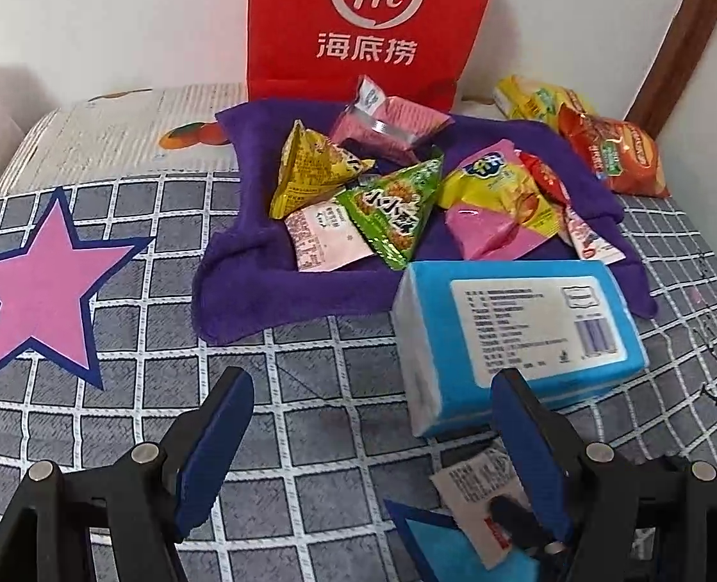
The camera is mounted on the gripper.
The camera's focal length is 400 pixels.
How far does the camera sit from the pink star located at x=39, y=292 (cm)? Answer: 22.4
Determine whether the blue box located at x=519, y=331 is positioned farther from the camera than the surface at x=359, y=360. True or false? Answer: false
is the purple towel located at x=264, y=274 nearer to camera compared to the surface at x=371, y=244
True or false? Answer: true
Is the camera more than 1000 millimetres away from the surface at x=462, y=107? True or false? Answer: false
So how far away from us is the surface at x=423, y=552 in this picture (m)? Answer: 0.179
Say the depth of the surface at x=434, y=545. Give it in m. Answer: 0.183
